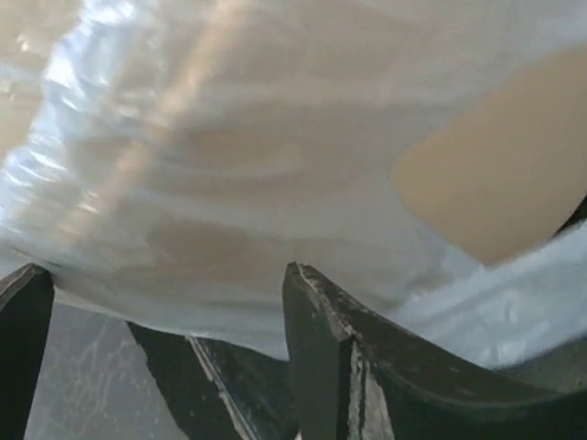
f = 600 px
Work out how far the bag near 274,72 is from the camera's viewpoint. Looks like 5.0in.
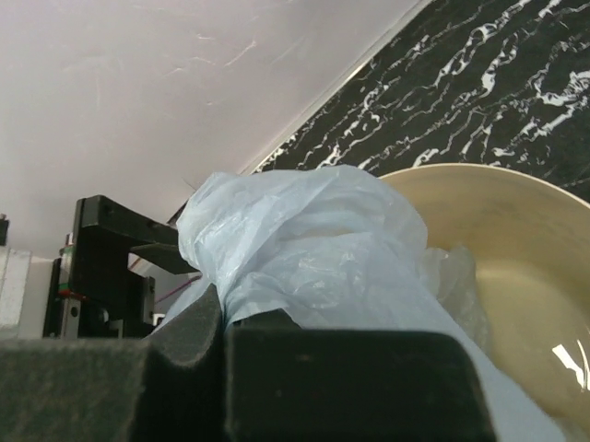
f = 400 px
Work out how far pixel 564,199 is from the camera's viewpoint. Looks like 9.2in.
